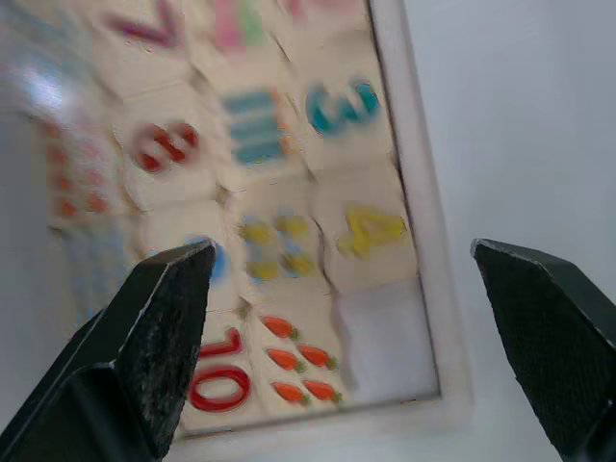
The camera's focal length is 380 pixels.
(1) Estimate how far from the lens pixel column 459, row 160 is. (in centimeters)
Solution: 11.5 centimeters
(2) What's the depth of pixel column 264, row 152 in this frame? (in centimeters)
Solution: 11.4 centimeters
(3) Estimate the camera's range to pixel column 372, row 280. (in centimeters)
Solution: 11.5 centimeters
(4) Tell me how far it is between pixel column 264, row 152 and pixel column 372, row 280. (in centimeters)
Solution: 5.1 centimeters
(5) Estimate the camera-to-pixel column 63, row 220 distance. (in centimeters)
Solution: 11.8 centimeters
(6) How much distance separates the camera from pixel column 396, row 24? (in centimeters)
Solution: 11.3 centimeters
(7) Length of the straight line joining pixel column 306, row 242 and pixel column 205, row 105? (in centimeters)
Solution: 5.2 centimeters
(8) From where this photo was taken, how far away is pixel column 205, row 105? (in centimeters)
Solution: 11.5 centimeters
